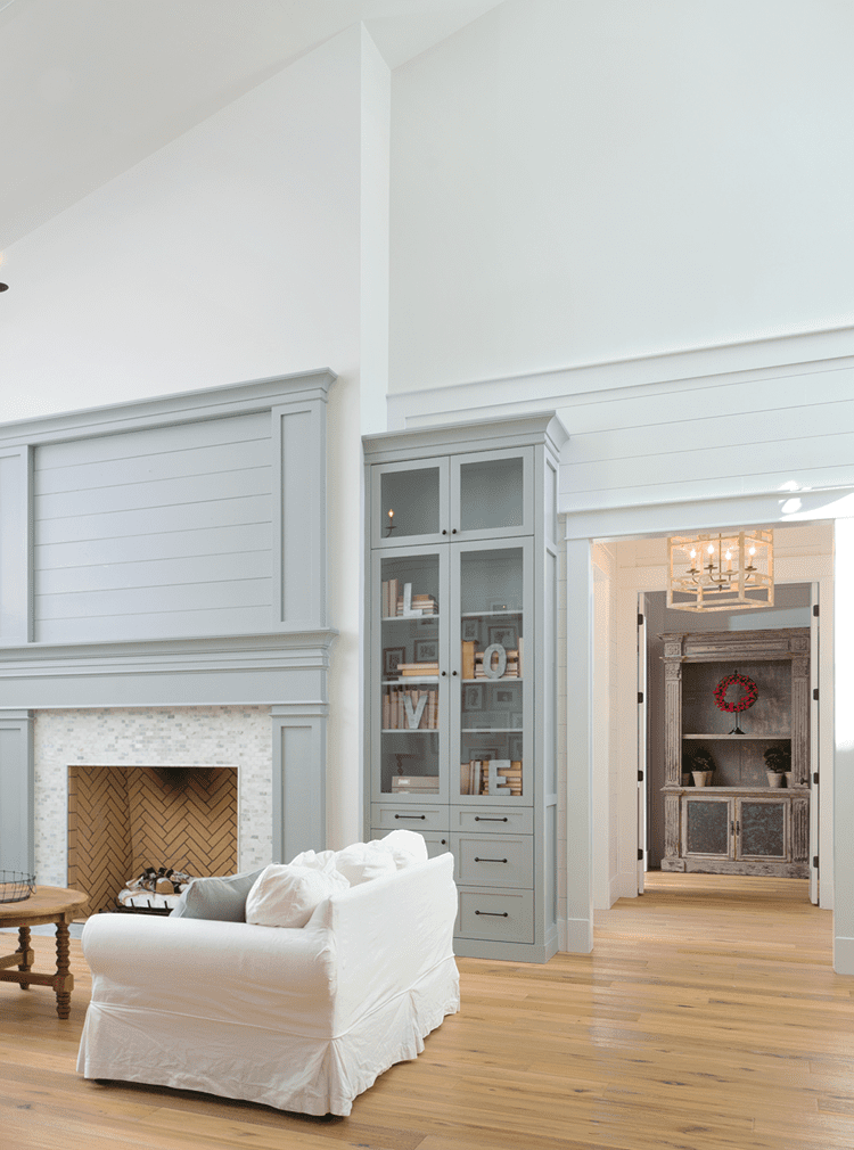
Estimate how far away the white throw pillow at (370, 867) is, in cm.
389.1
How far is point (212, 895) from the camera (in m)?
3.605
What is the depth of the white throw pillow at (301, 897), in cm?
343.6
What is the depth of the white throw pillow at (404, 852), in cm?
430.1
